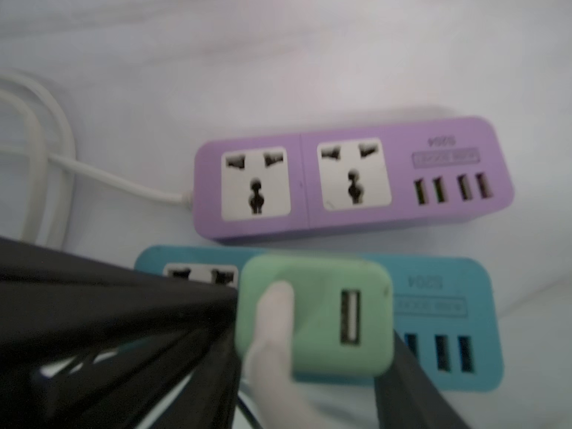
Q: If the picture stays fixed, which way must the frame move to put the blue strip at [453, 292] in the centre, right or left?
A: right
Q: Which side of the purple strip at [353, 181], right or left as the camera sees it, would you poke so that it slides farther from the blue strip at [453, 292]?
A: right
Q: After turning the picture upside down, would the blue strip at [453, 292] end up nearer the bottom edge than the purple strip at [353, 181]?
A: no
